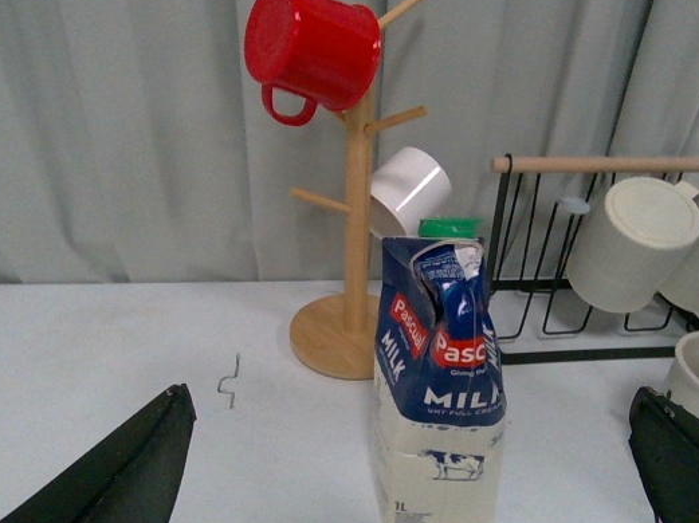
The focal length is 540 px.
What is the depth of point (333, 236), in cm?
57.0
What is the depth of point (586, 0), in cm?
44.5
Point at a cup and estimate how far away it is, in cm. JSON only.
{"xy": [313, 44], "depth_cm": 33.3}
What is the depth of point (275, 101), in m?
0.413
